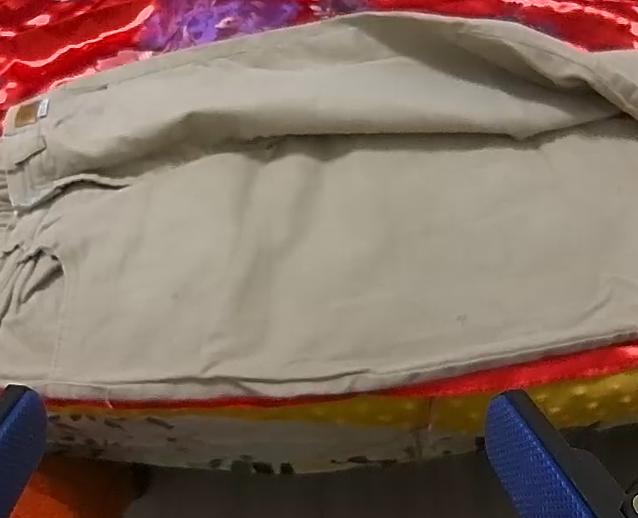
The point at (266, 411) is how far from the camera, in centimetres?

About 30.4 centimetres

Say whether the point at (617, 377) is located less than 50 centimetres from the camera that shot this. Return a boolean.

True

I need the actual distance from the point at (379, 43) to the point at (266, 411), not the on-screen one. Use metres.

About 0.357 metres

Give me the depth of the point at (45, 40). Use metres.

About 0.551 metres

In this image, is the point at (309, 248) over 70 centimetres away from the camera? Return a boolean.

False

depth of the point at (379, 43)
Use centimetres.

About 48.0 centimetres

